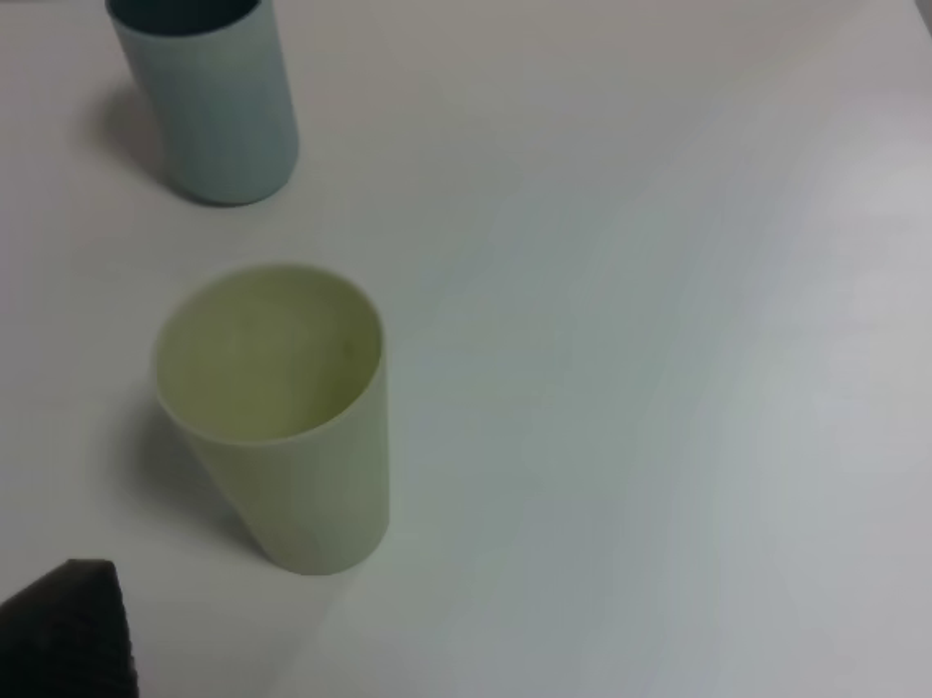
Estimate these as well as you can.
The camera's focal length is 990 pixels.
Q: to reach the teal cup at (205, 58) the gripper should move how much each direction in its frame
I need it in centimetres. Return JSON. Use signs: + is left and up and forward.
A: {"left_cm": 12.9, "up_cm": 4.0, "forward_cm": 35.6}
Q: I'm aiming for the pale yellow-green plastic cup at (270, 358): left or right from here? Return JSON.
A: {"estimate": "left"}
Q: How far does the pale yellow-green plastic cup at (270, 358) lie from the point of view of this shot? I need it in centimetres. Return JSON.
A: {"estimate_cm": 36.7}
